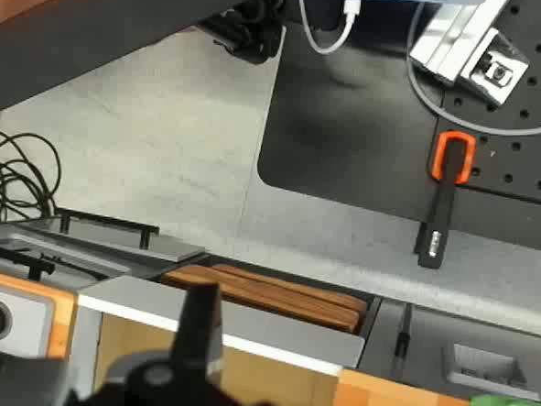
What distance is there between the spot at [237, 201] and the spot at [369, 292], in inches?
Roughly 13.0in.
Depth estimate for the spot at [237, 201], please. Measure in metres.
The spot at [237, 201] sits about 1.400m away.
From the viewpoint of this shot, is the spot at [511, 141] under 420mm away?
no
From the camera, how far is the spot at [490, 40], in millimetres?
Roughly 521mm from the viewpoint.
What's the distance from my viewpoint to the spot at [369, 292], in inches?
About 52.4in from the camera.
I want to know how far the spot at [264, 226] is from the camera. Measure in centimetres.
The camera is 138.7cm from the spot at [264, 226].
